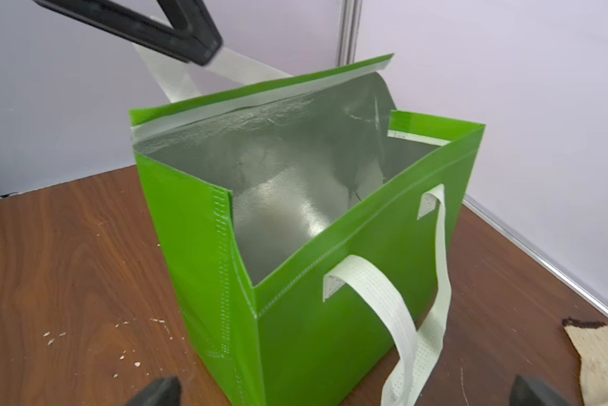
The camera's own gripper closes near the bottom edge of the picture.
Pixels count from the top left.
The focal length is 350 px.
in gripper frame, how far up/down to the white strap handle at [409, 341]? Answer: 86 millimeters down
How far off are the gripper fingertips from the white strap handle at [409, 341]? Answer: approx. 139 millimeters
